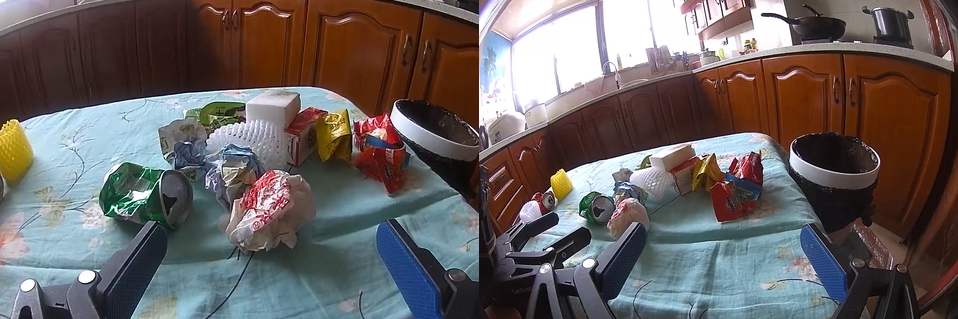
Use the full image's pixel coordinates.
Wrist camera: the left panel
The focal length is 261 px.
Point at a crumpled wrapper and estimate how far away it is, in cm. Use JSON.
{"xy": [271, 210], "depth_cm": 21.5}
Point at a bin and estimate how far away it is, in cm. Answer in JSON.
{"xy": [437, 144], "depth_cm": 37.6}
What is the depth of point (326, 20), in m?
0.90
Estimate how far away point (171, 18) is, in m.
1.32
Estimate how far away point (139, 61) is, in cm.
129.1
